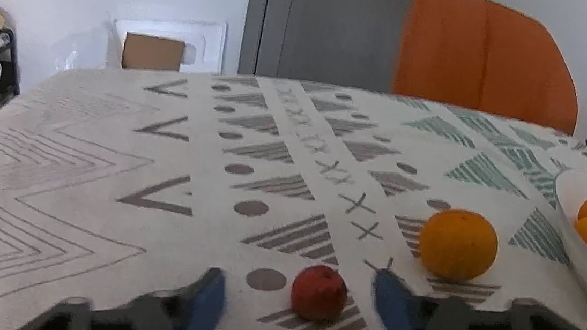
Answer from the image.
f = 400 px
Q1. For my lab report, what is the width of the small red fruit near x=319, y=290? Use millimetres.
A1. 23 millimetres.

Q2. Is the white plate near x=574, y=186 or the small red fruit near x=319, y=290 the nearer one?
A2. The small red fruit.

